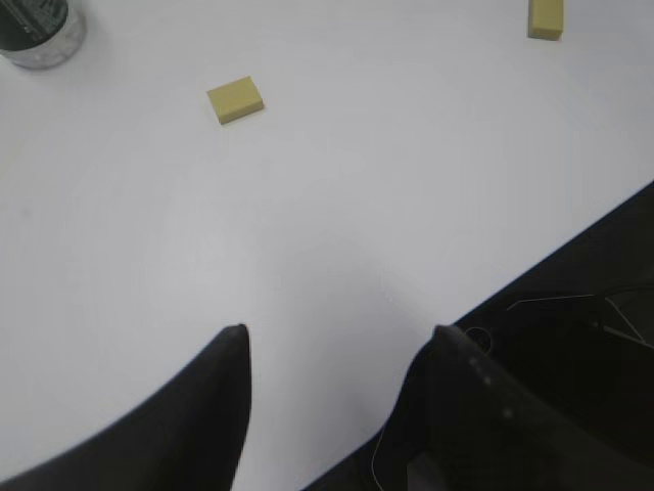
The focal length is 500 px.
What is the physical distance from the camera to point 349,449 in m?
0.28

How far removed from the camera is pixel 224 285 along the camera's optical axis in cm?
31.0

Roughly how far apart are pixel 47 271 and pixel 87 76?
13.8 centimetres

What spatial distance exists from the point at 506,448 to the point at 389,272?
0.24m

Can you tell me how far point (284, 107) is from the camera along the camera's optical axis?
13.57 inches

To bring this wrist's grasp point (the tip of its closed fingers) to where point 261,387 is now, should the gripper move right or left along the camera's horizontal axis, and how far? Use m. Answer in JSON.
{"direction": "left", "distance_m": 0.041}

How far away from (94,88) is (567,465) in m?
0.36

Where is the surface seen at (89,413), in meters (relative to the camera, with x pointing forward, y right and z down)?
(0.289, -0.136, 0.106)

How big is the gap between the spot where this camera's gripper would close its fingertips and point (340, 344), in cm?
18.4

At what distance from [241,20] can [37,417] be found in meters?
0.29

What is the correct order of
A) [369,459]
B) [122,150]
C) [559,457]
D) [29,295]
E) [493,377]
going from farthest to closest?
[122,150] → [29,295] → [369,459] → [493,377] → [559,457]

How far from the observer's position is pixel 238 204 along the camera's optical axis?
12.80 inches

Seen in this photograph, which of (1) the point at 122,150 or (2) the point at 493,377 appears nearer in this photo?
(2) the point at 493,377

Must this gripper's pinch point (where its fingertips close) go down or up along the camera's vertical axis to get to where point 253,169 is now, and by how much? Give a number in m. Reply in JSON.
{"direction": "up", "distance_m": 0.070}

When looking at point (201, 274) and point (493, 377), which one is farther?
point (201, 274)

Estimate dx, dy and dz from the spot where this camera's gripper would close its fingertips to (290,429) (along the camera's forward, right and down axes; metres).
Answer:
(0.166, -0.023, 0.083)

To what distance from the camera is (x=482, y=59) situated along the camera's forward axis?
13.97 inches

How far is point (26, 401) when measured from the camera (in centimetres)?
29.1

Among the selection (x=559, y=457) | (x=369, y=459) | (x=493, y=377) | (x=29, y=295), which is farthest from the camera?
(x=29, y=295)

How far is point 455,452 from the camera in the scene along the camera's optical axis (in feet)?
0.32

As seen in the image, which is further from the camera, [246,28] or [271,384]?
[246,28]

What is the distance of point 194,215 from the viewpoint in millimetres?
323

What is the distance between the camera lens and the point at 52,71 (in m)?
0.35

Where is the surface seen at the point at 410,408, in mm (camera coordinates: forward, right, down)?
(291, 48, 104)

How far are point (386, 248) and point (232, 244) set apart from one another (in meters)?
0.10

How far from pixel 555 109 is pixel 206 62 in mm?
242

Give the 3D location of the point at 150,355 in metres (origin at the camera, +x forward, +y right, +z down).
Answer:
(0.298, -0.104, 0.075)
